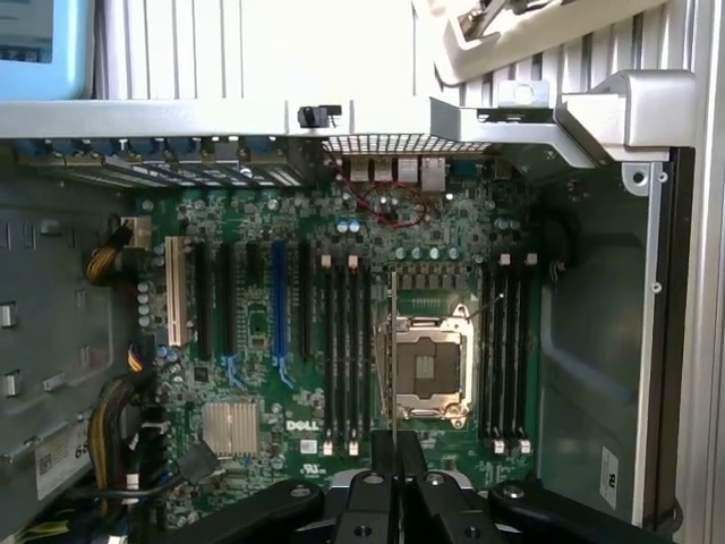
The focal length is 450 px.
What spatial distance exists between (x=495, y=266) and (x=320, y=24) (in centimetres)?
24.3

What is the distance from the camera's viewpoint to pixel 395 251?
34.9cm

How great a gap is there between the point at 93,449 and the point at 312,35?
1.131 feet

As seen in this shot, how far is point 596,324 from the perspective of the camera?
0.272 m

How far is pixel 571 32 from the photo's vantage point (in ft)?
1.155

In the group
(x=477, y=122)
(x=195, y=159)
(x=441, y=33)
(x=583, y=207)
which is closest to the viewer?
(x=477, y=122)

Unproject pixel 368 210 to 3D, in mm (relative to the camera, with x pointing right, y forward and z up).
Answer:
(6, 353, 53)

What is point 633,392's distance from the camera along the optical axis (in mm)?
220

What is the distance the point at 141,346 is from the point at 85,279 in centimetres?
6.8

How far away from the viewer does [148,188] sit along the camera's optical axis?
35.2 centimetres

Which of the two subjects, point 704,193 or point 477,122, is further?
point 704,193

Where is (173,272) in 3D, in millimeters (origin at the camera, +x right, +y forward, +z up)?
(-146, 344, 4)

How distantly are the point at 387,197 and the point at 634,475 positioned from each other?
0.235 metres

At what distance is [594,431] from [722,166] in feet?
0.857

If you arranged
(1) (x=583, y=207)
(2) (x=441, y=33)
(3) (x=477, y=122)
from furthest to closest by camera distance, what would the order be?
(2) (x=441, y=33)
(1) (x=583, y=207)
(3) (x=477, y=122)

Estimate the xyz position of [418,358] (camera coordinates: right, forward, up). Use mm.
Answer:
(46, 359, -66)

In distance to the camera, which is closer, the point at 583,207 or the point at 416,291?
the point at 583,207

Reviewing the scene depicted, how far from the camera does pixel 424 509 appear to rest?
0.318 feet

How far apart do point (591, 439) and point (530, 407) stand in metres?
0.085

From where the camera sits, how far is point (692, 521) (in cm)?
38.9

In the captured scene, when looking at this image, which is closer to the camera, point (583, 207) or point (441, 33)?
point (583, 207)

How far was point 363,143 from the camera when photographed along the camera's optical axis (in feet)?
0.970

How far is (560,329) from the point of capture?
0.329 m
